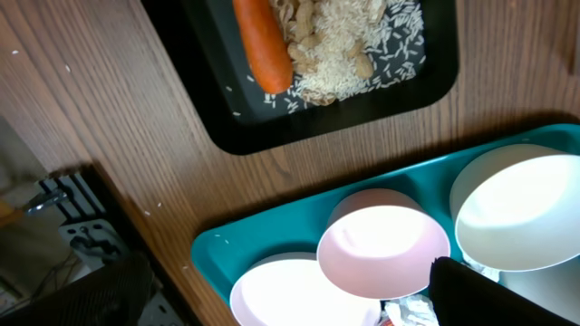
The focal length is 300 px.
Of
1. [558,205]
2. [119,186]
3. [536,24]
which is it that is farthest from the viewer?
[119,186]

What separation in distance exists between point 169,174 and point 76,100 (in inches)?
4.26

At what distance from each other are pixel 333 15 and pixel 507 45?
0.135m

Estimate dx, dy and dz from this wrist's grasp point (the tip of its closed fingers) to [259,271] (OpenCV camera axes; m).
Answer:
(-0.037, 0.098, 0.264)

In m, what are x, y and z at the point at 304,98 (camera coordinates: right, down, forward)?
(0.011, -0.055, 0.250)

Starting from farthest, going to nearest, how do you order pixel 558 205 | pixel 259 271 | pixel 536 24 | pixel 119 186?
pixel 259 271 > pixel 119 186 > pixel 558 205 > pixel 536 24

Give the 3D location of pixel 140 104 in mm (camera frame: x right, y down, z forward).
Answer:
(-139, -54, 271)

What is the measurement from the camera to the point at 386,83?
0.780ft

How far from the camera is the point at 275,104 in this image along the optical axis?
256 mm

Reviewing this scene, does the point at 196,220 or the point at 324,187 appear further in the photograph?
the point at 196,220

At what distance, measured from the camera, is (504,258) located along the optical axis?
10.70 inches

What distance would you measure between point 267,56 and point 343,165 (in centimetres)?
12.6

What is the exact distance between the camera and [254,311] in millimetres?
401

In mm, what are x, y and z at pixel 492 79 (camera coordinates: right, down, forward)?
(160, -67, 232)

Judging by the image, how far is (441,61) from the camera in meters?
0.209

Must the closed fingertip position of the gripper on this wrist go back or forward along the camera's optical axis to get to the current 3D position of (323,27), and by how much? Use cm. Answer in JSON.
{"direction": "forward", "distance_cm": 11.2}

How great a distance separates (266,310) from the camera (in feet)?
1.312

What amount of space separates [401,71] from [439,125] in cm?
6.3

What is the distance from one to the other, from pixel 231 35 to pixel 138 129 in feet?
0.435

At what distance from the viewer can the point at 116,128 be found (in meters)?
0.285

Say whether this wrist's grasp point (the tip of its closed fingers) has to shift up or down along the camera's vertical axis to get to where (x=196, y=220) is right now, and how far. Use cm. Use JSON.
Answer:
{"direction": "down", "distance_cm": 3.2}

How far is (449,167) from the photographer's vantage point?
0.270 meters

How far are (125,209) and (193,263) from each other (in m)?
0.107

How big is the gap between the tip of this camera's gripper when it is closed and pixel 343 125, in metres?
0.152

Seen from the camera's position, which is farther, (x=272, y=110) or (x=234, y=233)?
(x=234, y=233)

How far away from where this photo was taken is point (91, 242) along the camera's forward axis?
0.336 m

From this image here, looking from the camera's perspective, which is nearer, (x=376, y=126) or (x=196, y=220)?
(x=376, y=126)
